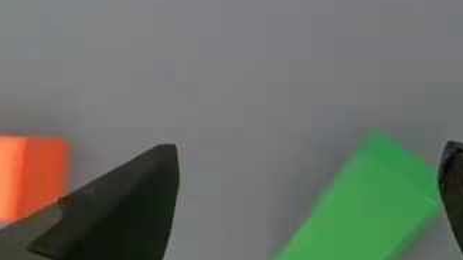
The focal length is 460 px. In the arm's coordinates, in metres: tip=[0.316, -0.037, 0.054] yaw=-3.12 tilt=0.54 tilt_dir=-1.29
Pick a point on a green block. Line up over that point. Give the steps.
Green block: at (381, 201)
Going straight down, the gripper lands at: (323, 172)
Error right in the picture ≈ 0.019 m
Error up in the picture ≈ -0.009 m
Picture right, in the arm's axes = (cos(yaw), sin(yaw)) = (cos(-3.12), sin(-3.12)) = (-1.000, -0.022)
Picture up, in the arm's axes = (-sin(yaw), cos(yaw)) = (0.022, -1.000)
Move = error right · picture right + error up · picture up = 0.019 · (-1.000, -0.022) + (-0.009) · (0.022, -1.000) = (-0.019, 0.009) m
New position = tip + move = (0.316, -0.037) + (-0.019, 0.009) = (0.297, -0.028) m
Length of the move = √((-0.019)² + 0.009²) = 0.021 m
Lined up to begin with (within 0.02 m)? 0.021 ≥ 0.02, so no
